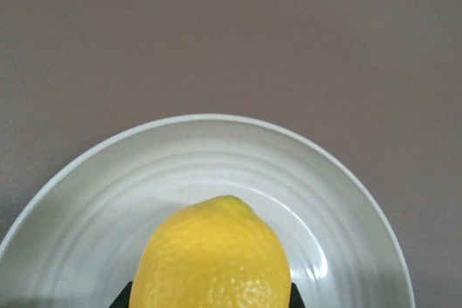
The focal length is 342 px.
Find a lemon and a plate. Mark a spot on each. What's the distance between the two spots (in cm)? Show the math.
Lemon: pixel (210, 291), depth ~ 11.1 cm
Plate: pixel (82, 219), depth ~ 15.4 cm
Gap across the image ~ 6.4 cm
Depth gap = 15.4 - 11.1 = 4.3 cm
Distance = sqrt(gap across the image**2 + depth gap**2) = sqrt(6.4**2 + 4.3**2) = 7.7 cm
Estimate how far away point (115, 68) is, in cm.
18.2
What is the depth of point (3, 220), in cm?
15.8
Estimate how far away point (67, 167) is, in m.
0.143
